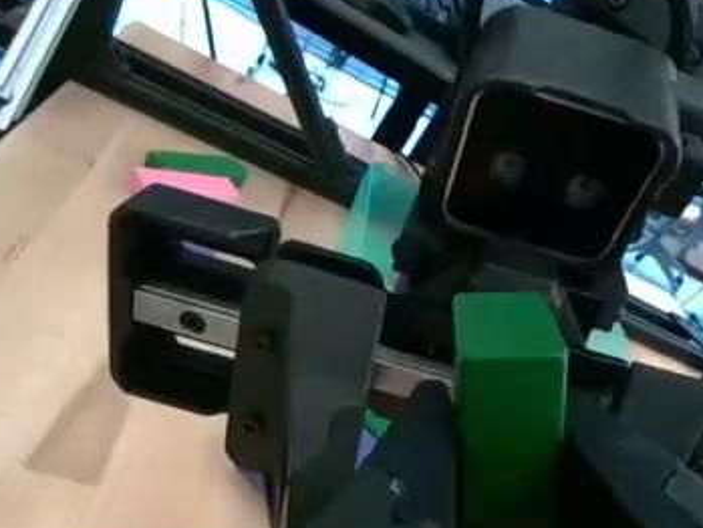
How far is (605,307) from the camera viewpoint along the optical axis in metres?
0.16

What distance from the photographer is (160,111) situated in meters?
0.58

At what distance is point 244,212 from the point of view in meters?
0.16

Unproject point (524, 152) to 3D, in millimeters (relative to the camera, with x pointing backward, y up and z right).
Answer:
(-144, 25, 39)

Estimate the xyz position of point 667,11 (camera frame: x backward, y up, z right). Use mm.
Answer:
(-175, 72, 89)

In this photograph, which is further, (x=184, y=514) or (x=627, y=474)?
(x=184, y=514)

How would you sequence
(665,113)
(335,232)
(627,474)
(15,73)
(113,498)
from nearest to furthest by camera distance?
1. (627,474)
2. (665,113)
3. (113,498)
4. (15,73)
5. (335,232)

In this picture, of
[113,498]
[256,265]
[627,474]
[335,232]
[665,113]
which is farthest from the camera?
[335,232]

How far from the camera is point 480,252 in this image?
0.528ft

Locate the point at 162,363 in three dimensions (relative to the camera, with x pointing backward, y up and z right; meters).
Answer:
(-0.176, -0.026, -0.047)

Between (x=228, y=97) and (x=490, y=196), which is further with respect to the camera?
(x=228, y=97)

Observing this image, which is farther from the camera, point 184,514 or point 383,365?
point 184,514

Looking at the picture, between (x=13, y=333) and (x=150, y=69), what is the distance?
33.2cm

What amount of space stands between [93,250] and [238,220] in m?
0.30

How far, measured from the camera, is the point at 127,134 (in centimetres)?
54.9

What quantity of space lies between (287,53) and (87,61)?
157 millimetres

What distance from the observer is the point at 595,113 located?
13.2 cm

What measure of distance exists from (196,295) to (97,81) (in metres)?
0.47

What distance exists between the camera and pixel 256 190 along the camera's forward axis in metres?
0.57

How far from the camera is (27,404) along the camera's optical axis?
32.5 centimetres

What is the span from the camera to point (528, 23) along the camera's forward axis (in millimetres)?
146

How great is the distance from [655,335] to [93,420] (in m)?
0.61
